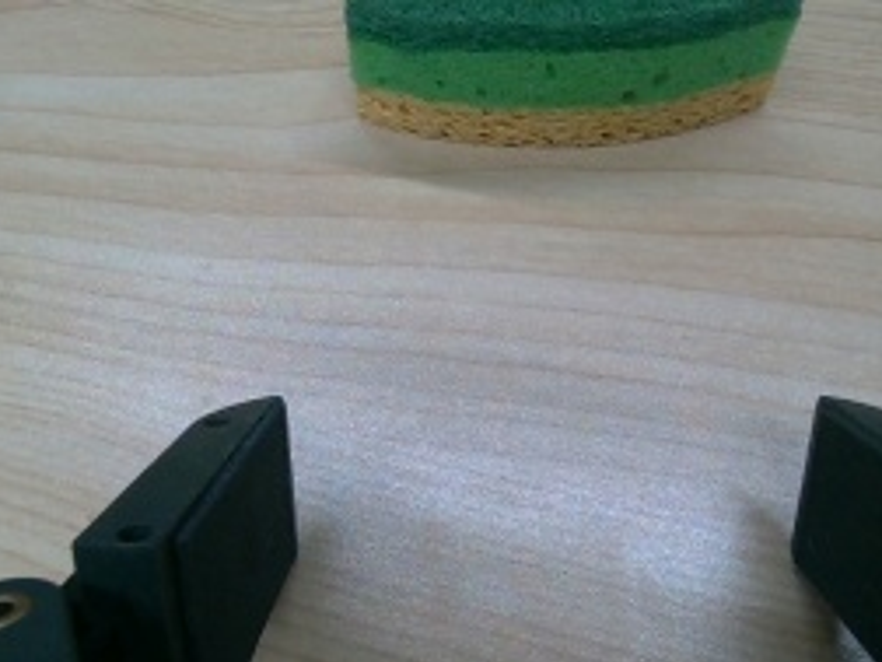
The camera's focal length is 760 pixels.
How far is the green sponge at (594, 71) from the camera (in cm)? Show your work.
Physical span: about 7.7 cm
Edge pixels: (355, 71), (775, 71)
Span in the image = 775 - 355 = 420 px
Distance from the camera = focal length * physical span / span in the image = 760 * 7.7 / 420 = 13.9 cm
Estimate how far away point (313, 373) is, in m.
0.12
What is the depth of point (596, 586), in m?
0.11
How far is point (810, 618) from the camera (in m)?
0.10
